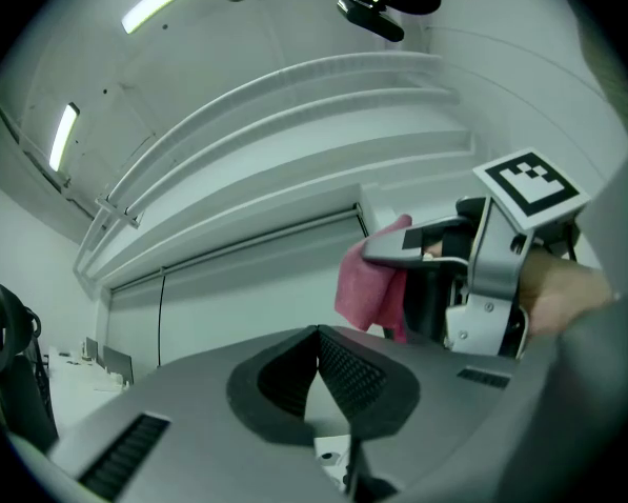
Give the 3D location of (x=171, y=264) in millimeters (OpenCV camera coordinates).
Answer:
(-1316, 130, 1185)

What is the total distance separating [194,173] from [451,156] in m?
1.60

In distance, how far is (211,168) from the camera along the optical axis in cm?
88.1

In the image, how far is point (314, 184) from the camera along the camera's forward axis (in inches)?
33.39

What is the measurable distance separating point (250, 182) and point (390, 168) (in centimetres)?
83.5

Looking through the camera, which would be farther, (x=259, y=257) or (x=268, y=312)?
(x=259, y=257)

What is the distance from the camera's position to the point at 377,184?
0.76 meters

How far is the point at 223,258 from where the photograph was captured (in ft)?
3.51

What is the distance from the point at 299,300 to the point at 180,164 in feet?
3.41

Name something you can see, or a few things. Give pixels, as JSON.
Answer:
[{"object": "cloth", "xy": [371, 282]}]

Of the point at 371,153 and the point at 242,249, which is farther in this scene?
the point at 242,249

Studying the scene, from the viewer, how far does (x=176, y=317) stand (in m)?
0.99

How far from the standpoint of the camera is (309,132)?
0.81m

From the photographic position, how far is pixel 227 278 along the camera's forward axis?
995mm

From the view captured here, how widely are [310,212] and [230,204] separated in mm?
543

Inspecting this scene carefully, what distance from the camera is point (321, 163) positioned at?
0.85 metres

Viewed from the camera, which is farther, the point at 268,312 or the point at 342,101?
the point at 268,312

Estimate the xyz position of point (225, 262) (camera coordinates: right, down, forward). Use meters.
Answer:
(-0.631, 0.081, 1.050)
